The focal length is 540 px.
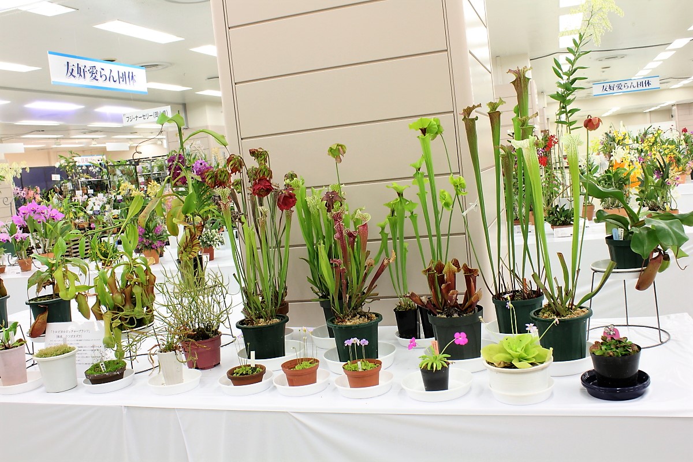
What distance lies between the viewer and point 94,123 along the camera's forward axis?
12.4m

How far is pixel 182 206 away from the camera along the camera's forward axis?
160 cm

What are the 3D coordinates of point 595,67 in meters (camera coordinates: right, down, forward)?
(5.50, -3.62, 11.96)

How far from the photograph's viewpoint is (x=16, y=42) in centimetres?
612

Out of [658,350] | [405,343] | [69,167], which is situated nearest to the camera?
[658,350]

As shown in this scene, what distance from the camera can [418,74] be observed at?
1.77 m

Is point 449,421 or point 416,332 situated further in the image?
point 416,332

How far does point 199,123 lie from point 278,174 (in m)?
10.9

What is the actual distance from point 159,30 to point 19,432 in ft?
19.0

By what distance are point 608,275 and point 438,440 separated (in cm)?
60

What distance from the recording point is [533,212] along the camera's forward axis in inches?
56.9

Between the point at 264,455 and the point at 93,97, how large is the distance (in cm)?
985

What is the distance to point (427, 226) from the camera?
5.36 feet

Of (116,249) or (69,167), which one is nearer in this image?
(116,249)

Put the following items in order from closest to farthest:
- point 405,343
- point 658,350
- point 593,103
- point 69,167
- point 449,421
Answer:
point 449,421 → point 658,350 → point 405,343 → point 69,167 → point 593,103

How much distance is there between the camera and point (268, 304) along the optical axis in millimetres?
1656

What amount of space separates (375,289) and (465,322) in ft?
1.75

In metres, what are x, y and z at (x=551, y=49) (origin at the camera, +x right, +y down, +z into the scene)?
(3.52, -3.11, 9.28)

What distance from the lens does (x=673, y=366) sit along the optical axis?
129 centimetres

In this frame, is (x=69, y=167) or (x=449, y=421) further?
(x=69, y=167)

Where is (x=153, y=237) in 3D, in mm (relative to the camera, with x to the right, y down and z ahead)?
(-1427, 49, 4012)

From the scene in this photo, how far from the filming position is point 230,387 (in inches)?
55.0

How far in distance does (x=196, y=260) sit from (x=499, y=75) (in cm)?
913
